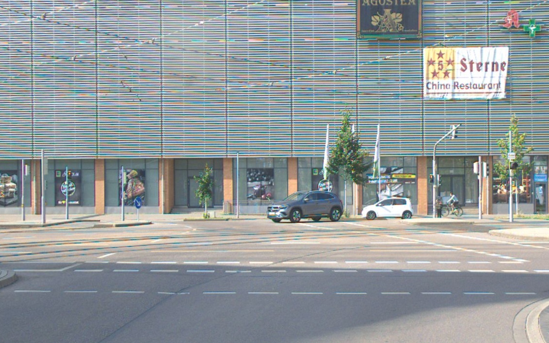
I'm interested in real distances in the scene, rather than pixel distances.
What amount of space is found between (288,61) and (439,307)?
182 ft

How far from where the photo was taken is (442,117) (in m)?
64.0

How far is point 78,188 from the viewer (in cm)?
6710

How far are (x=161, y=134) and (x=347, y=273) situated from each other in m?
52.7

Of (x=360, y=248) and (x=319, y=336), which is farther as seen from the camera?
(x=360, y=248)

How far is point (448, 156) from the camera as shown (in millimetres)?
66535

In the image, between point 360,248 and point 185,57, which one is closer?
point 360,248

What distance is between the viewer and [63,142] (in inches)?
2621

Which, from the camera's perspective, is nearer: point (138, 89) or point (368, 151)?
point (368, 151)

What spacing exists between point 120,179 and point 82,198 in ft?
11.4

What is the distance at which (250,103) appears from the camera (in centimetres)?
6537

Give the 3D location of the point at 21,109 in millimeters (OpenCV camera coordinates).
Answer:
(-21011, -4887, 67357)

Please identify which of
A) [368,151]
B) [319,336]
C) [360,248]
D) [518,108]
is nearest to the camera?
[319,336]

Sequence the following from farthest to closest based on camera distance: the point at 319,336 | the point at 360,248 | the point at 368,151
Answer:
1. the point at 368,151
2. the point at 360,248
3. the point at 319,336

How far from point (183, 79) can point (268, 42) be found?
7636mm

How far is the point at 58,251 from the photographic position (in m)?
20.1

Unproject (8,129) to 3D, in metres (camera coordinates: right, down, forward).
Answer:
(-21.94, -3.30, 66.95)

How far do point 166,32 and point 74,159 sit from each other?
13.9 m

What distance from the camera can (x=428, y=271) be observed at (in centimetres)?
1497

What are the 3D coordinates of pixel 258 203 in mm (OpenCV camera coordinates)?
(-1280, 2594, 65693)

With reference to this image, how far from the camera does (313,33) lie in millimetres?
65091

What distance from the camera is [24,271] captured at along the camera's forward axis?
48.7ft

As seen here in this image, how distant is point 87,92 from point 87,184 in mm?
7300
